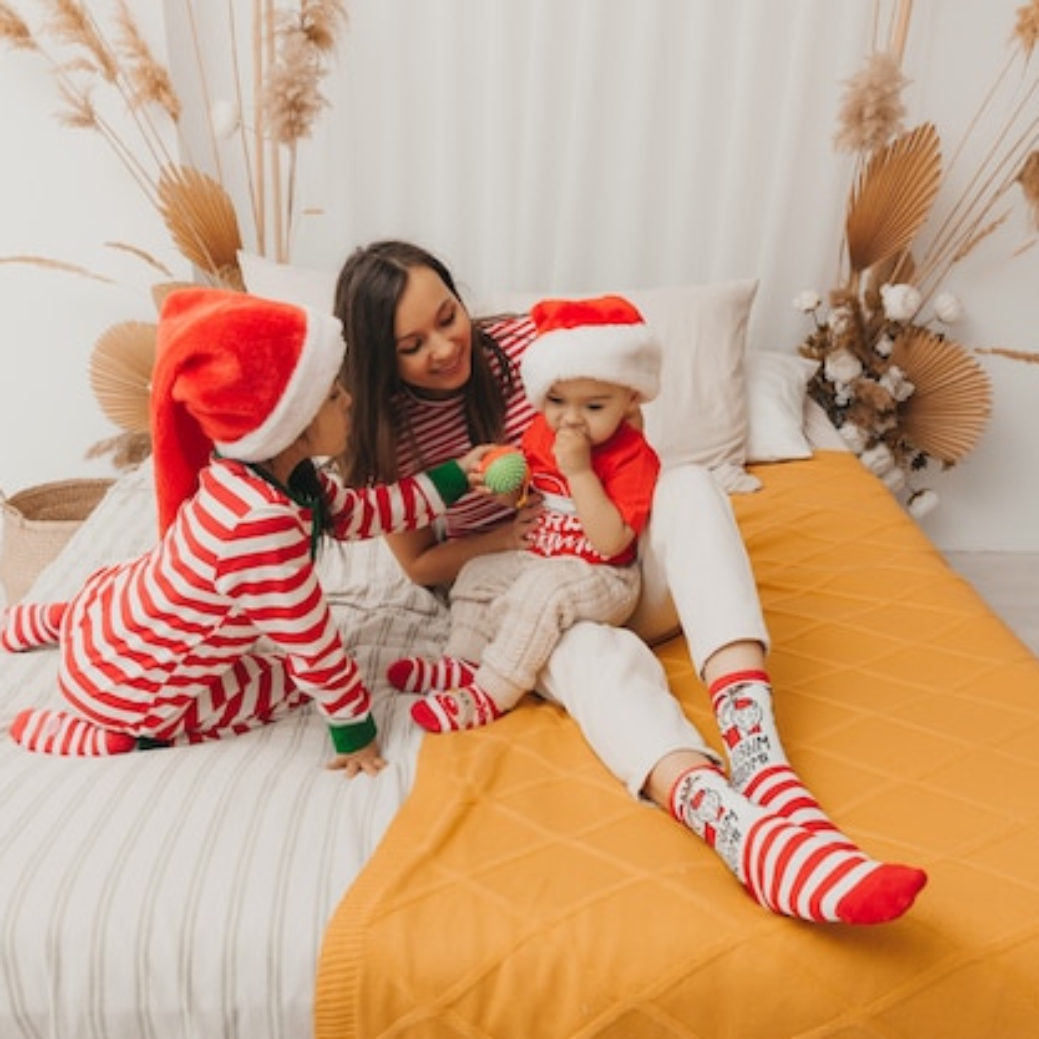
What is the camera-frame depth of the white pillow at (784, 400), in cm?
242.4
